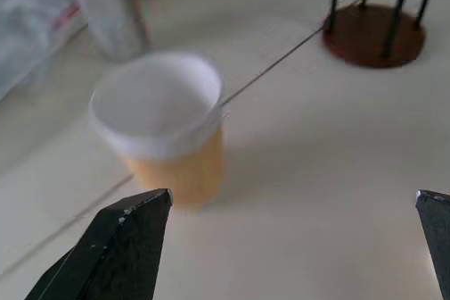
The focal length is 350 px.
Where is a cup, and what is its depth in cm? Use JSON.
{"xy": [155, 109], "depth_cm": 22.5}
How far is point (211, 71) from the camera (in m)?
0.208
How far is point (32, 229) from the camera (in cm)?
24.5
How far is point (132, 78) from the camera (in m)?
0.215
